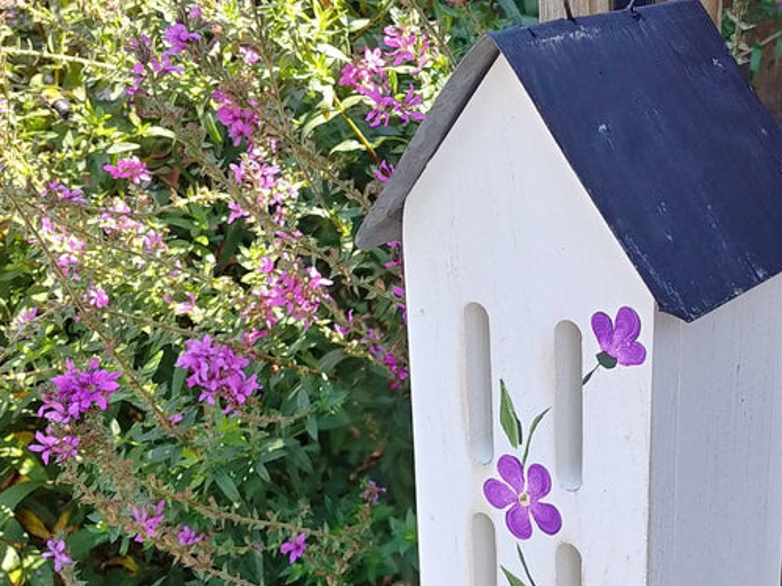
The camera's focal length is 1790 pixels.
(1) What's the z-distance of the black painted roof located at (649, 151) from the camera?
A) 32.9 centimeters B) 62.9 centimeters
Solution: B) 62.9 centimeters
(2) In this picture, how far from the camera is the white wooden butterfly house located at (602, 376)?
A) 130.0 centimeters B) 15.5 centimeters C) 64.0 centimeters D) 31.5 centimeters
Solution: C) 64.0 centimeters
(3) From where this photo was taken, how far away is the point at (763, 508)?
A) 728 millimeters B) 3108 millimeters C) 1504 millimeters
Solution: A) 728 millimeters
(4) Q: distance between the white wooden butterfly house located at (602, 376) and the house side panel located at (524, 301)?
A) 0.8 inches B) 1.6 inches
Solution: B) 1.6 inches
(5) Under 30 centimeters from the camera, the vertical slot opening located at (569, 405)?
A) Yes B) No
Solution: B) No
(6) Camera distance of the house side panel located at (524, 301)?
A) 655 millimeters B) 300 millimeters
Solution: A) 655 millimeters
